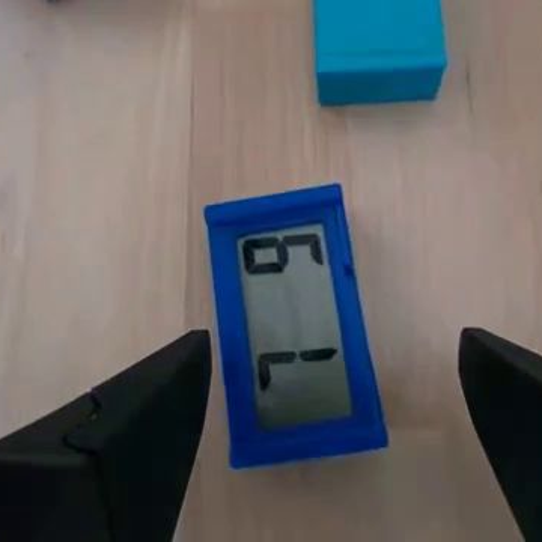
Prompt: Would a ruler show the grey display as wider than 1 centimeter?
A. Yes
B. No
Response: A

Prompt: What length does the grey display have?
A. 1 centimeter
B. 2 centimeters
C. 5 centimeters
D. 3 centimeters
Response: C

